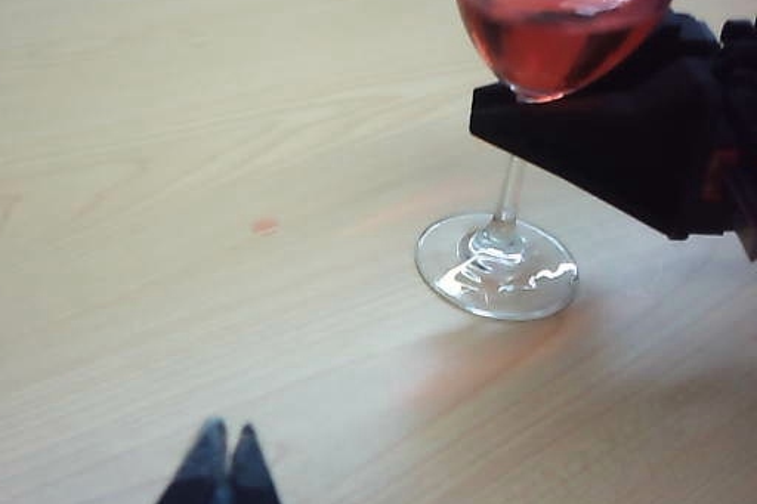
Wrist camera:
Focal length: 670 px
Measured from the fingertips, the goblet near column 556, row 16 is 0.16 metres away.
